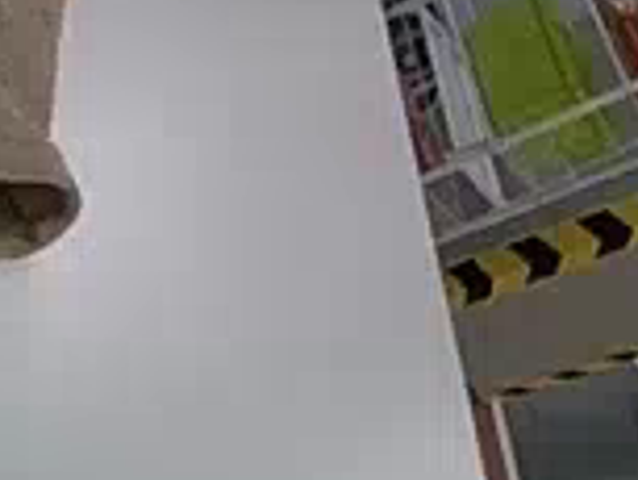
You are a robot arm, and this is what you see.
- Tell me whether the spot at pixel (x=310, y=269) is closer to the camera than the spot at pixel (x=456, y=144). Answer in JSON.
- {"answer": true}
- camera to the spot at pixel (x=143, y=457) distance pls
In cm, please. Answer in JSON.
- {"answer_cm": 34.0}
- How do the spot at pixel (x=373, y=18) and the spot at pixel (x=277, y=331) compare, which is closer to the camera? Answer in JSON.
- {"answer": "spot at pixel (x=277, y=331)"}
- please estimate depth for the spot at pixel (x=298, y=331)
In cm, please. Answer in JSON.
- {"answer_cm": 48.3}
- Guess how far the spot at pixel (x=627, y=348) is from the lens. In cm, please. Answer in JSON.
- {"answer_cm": 299.5}
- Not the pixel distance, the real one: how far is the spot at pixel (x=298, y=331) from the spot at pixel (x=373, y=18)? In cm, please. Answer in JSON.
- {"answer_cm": 44.1}
